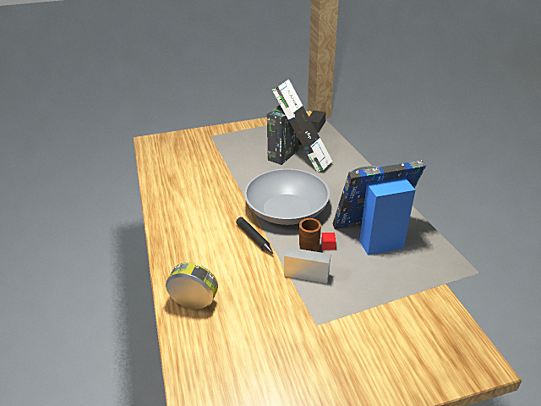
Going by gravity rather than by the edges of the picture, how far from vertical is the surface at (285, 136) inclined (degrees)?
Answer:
0
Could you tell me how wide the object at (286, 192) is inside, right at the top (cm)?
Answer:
17.3
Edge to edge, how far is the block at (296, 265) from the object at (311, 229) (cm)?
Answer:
3.9
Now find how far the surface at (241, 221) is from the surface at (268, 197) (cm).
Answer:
11.4
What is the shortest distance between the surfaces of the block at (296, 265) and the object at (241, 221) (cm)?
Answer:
3.8
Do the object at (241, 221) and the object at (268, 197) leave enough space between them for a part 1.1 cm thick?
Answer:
Yes.
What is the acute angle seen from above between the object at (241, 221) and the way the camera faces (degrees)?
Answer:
34
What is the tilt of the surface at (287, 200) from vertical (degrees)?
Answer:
90
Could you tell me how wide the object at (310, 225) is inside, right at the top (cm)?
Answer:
3.3
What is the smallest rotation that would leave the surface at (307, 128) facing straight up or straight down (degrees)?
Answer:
56
